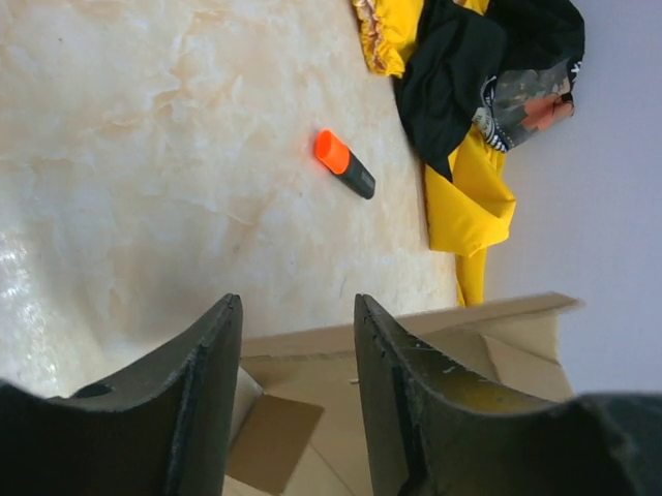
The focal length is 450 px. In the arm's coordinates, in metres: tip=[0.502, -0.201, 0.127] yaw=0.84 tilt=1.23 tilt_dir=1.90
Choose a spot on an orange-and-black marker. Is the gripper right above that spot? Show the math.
Orange-and-black marker: pixel (333, 154)
Going straight down, the gripper lands at: (113, 300)
Error right in the image ≈ 0.181 m
Error up in the image ≈ 0.115 m
Image right, in the arm's axes = (cos(yaw), sin(yaw)) = (cos(0.84), sin(0.84)) = (0.667, 0.745)
Image up, in the arm's axes = (-sin(yaw), cos(yaw)) = (-0.745, 0.667)
Move = error right * image right + error up * image up = 0.181 * (0.667, 0.745) + 0.115 * (-0.745, 0.667) = (0.035, 0.212) m
Target = tip + move = (0.502, -0.201) + (0.035, 0.212) = (0.537, 0.011) m
Length of the move = sqrt(0.035^2 + 0.212^2) = 0.215 m
Lined up (within 0.02 m)? 0.215 >= 0.02, so no
